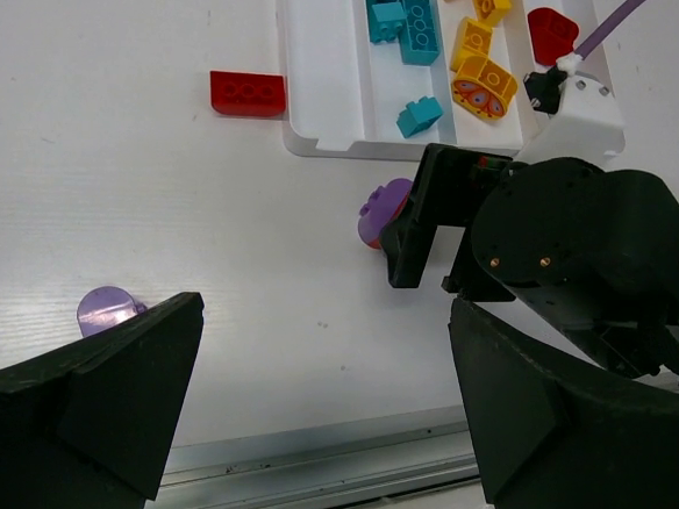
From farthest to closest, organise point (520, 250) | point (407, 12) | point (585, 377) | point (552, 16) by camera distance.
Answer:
point (552, 16) > point (407, 12) > point (520, 250) > point (585, 377)

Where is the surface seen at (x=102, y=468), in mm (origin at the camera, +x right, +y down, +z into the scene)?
(-47, 43, 90)

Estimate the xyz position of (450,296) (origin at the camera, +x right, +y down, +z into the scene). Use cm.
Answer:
(10.5, 4.0, 43.2)

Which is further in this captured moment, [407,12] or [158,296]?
[407,12]

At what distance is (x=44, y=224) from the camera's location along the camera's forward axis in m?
0.35

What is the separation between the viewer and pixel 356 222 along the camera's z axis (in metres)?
0.42

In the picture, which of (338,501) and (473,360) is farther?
(338,501)

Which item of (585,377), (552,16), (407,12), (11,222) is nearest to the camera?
(585,377)

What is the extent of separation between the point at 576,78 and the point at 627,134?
0.35 meters

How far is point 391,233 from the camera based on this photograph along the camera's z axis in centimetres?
35.7

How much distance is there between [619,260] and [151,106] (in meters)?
0.37

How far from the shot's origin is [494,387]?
104 mm

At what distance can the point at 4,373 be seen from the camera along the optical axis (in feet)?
0.27

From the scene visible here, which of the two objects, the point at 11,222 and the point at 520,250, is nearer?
the point at 520,250

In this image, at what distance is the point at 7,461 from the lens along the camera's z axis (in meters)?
0.07

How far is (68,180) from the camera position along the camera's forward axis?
0.36m

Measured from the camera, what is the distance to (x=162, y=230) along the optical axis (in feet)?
1.22

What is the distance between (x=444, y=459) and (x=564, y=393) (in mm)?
382

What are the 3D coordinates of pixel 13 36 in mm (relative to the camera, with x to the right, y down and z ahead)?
(-265, -177, 369)

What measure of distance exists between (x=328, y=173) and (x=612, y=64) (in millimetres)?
408

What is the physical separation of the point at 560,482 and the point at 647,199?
127mm

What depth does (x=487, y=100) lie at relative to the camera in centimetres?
45.0

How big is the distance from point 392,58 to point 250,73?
0.15 meters
